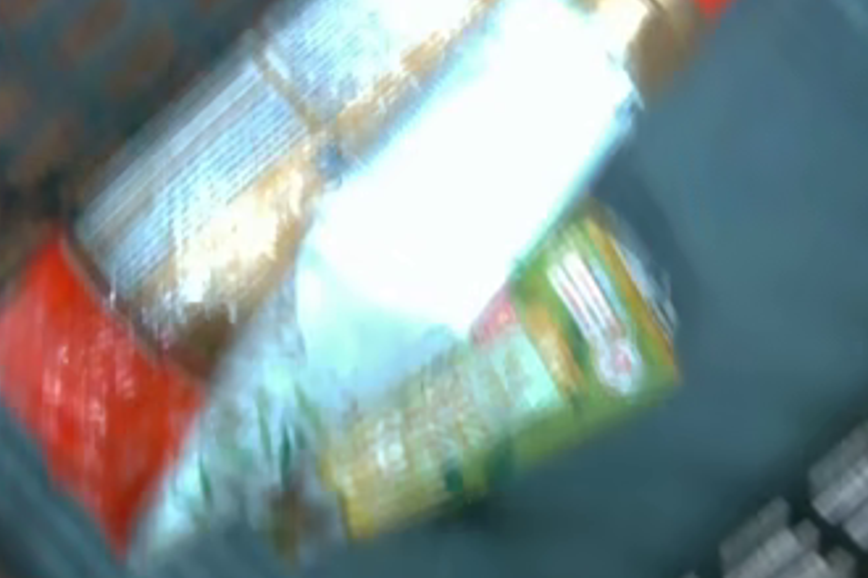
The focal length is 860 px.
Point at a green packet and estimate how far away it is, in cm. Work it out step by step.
Pixel: (561, 366)
Edges: (319, 466), (653, 284)
Apparent size = sqrt((653 - 319)^2 + (466 - 284)^2) = 380 px
Physical size: about 11.5 cm
Depth = focal length * physical size / apparent size = 860 * 11.5 / 380 = 26.0 cm
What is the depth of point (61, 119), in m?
0.24
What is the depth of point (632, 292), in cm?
25.6
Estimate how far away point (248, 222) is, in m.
0.27
